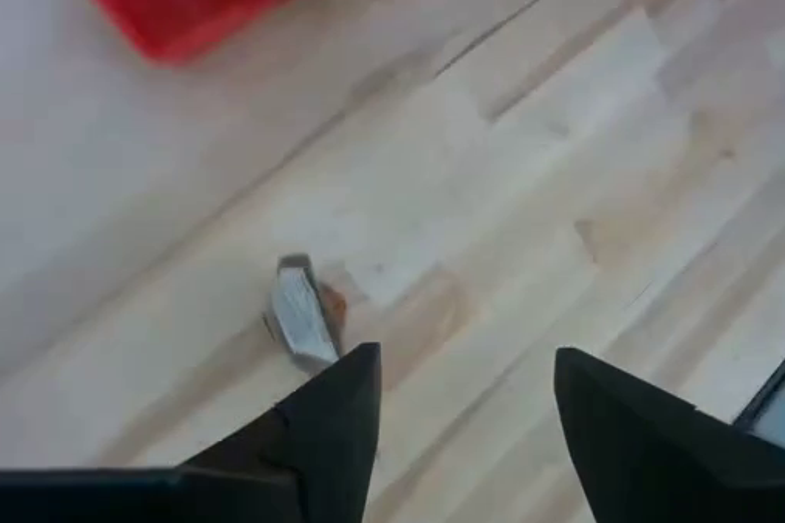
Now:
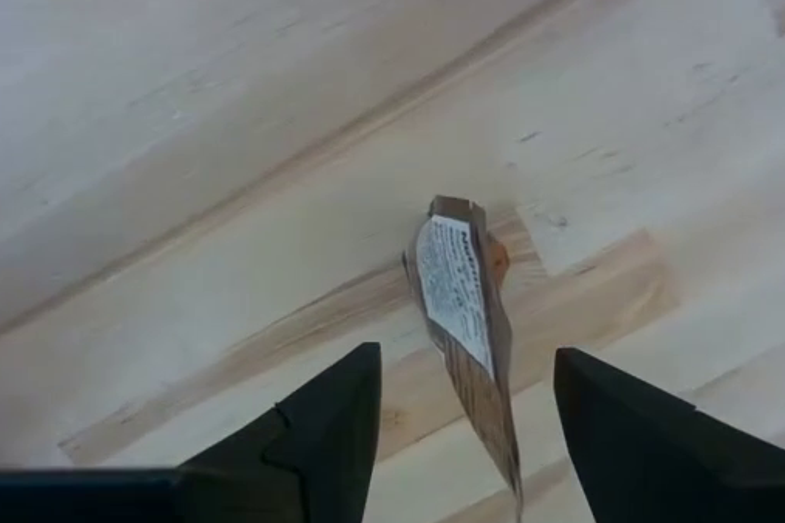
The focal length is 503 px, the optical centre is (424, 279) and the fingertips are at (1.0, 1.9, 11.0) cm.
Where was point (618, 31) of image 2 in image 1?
[386, 133]
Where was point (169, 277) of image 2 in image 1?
[63, 374]
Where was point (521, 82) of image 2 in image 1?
[327, 174]
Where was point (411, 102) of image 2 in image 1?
[248, 199]
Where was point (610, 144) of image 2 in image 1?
[399, 207]
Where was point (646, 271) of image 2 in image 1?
[446, 293]
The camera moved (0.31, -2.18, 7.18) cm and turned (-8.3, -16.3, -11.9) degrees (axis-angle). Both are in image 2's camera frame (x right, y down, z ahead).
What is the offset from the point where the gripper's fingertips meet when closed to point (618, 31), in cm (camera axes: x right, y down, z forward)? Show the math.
Same point in image 1: (386, 133)
Lens distortion: small
Corrected for the turn = (386, 133) rotated by (8.3, 16.3, 11.9) degrees = (574, 55)
Parallax in x = 574 - 618 = -44 px
Pixels from centre = 574 - 424 = 150 px
Depth = (focal length * move right - pixels from centre * move ahead) / parallax = (503 * 0.31 - 150 * 7.18) / (-44) = (155.93 - 1077) / (-44) = -921.07 / (-44) = 20.9 cm
Right of the camera ~ 8.2 cm
Down from the camera ~ -10.4 cm
Offset = (right, down, depth) - fingertips = (8.2, -10.4, 20.9) - (1.0, 1.9, 11.0) = (7.2, -12.3, 9.9) cm
Would the fingertips close on that exact spot? no
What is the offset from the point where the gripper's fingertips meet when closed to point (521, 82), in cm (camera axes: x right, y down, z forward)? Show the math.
Same point in image 1: (327, 174)
Lens distortion: small
Corrected for the turn = (327, 174) rotated by (8.3, 16.3, 11.9) degrees = (502, 93)
Parallax in x = 502 - 521 = -19 px
Pixels from centre = 502 - 424 = 78 px
Depth = (focal length * move right - pixels from centre * move ahead) / parallax = (503 * 0.31 - 78 * 7.18) / (-19) = (155.93 - 560.04) / (-19) = -404.11 / (-19) = 21.3 cm
Right of the camera = (x - centre x) * depth / focal length = (521 - 424) * 21.3 / 503 = 4.1 cm
Down from the camera = (y - centre y) * depth / focal length = (82 - 279) * 21.3 / 503 = -8.3 cm
Offset = (right, down, depth) - fingertips = (4.1, -8.3, 21.3) - (1.0, 1.9, 11.0) = (3.1, -10.2, 10.3) cm
Would the fingertips close on that exact spot? no
